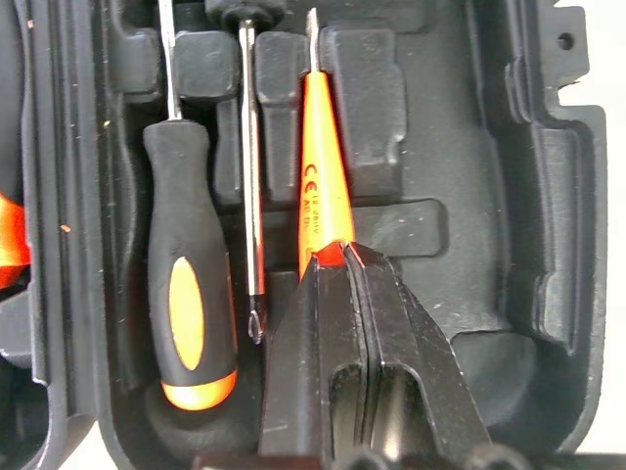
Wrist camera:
Along the camera's viewing axis, point 449,182 is 13.1 centimeters out.
Along the camera's viewing axis, point 528,407 is 12.4 centimeters out.
Along the camera's viewing axis, point 138,449 is 10.9 centimeters out.
Along the camera's viewing axis, point 321,304 is 6.9 centimeters out.
Along the camera's viewing axis, point 29,402 is 12.2 centimeters out.
Along the camera's viewing axis, point 58,75 is 10.6 centimeters out.
The scene depth at point 163,186 is 11.2 centimeters.
The distance from point 138,449 to point 58,75 is 10.8 centimeters.
